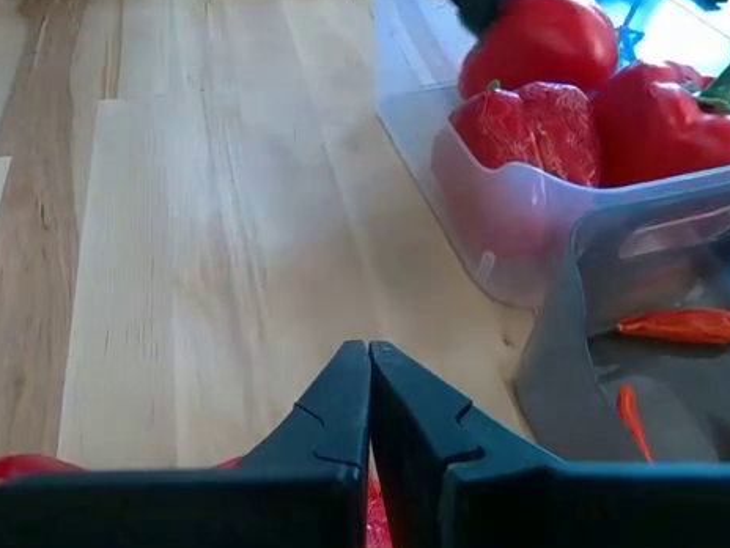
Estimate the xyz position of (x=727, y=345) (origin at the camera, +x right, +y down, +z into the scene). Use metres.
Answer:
(0.161, 0.032, 0.239)

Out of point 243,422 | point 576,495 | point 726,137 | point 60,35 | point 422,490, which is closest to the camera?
point 576,495

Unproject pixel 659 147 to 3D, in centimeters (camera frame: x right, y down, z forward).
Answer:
(12.6, -5.4, 22.8)

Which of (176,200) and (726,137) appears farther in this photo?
(176,200)

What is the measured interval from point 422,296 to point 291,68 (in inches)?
7.96

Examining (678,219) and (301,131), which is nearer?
(678,219)

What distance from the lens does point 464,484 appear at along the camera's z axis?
5.6cm

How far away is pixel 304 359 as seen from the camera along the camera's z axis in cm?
21.7

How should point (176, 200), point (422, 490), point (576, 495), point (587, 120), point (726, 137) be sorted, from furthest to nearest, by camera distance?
point (176, 200) > point (587, 120) > point (726, 137) > point (422, 490) > point (576, 495)

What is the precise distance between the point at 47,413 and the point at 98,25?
0.307 meters

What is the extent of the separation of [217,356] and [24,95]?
23.4 centimetres

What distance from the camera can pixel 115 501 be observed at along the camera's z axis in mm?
33

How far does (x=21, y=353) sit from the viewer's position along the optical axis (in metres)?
0.204

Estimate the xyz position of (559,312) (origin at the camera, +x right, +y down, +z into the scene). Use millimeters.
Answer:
(66, 13, 181)

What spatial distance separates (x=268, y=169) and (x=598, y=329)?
7.36 inches

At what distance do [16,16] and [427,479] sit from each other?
1.508 feet

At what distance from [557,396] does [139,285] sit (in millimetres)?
182

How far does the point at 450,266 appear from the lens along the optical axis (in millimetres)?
257

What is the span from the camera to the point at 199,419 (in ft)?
0.642

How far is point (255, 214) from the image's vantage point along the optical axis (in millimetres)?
265

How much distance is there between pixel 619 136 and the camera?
243 millimetres

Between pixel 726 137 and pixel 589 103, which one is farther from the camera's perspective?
pixel 589 103

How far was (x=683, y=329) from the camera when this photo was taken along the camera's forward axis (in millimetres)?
232
